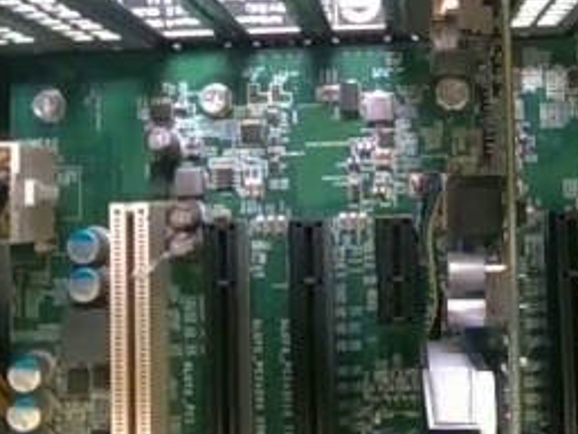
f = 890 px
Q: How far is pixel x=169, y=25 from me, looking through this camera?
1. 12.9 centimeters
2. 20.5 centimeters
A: 2. 20.5 centimeters
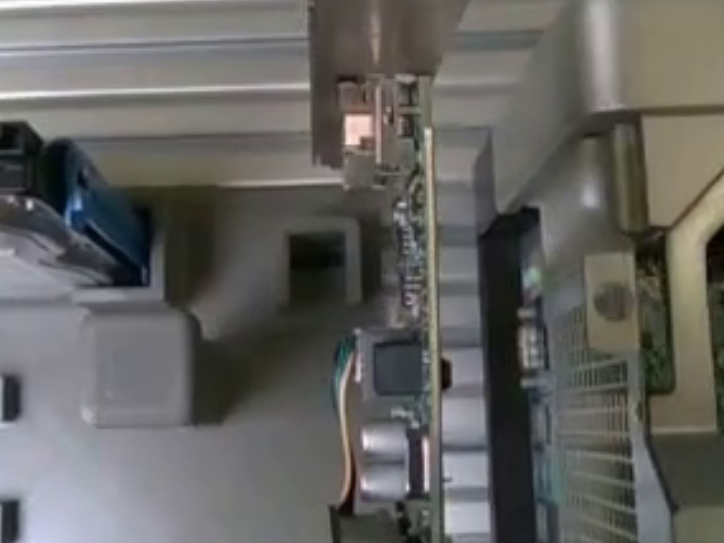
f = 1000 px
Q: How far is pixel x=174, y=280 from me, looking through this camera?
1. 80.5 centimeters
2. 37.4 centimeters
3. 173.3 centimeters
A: 2. 37.4 centimeters
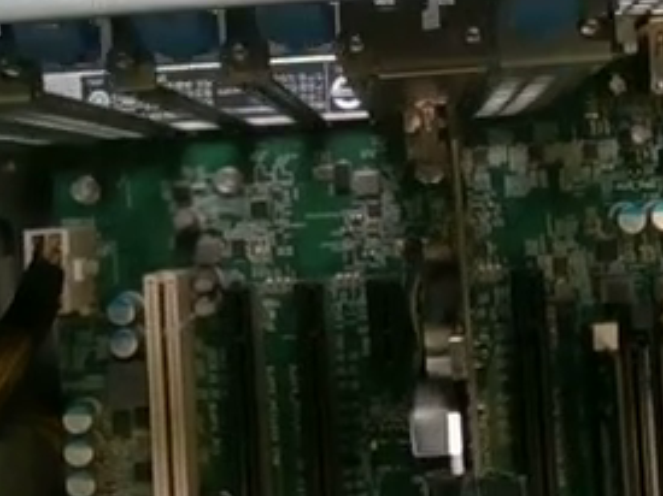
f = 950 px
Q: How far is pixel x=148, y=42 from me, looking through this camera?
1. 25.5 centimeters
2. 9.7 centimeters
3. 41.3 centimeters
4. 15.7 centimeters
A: 4. 15.7 centimeters
